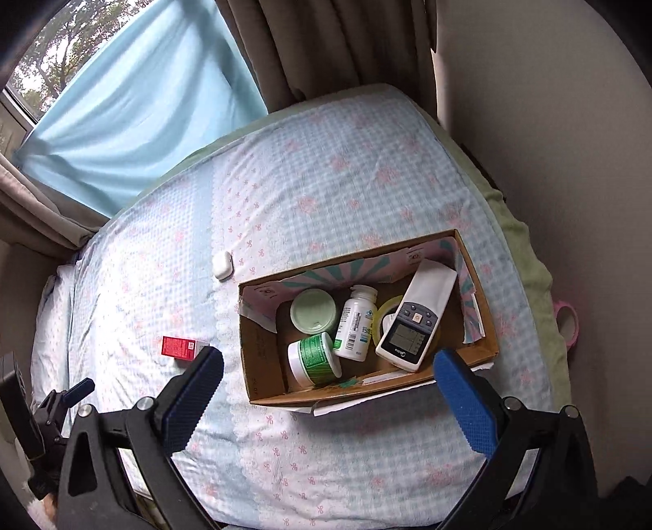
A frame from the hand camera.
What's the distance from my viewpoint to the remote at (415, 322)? 11.5 inches
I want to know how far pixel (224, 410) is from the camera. 15.5 inches
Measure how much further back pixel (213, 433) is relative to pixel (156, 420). 12.5 inches
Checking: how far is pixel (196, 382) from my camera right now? 3.3 inches
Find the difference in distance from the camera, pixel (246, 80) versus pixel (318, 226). 8.7 inches
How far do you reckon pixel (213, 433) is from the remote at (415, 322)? 16.3 inches
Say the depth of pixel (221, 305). 18.5 inches
